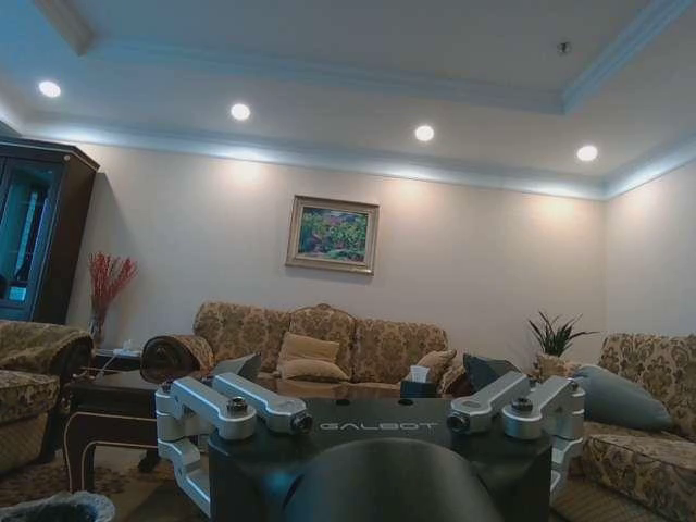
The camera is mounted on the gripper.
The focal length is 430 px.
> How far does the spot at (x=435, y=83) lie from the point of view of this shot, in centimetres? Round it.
Estimated at 307 centimetres.
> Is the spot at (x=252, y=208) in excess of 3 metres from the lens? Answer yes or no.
yes
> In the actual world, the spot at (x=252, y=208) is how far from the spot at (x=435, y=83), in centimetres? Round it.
~190 centimetres
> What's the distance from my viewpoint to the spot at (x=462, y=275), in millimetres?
Roughly 3953 millimetres from the viewpoint.
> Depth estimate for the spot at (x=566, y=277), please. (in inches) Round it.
Approximately 158 inches.
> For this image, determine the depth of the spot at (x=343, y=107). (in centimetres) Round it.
I'd estimate 337 centimetres.
